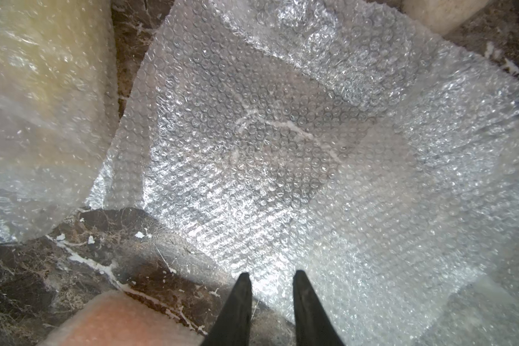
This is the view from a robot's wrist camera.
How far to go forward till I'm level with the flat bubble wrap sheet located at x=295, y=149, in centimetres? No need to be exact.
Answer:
~14 centimetres
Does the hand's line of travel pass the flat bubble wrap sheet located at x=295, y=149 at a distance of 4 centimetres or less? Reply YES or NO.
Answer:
YES
